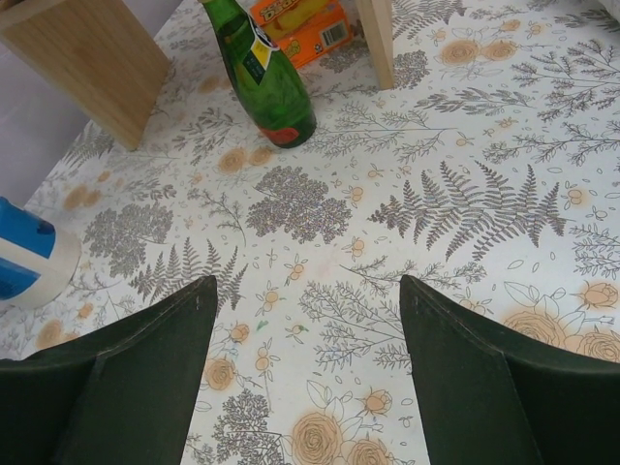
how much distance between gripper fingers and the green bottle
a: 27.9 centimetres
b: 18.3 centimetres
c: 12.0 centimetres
a

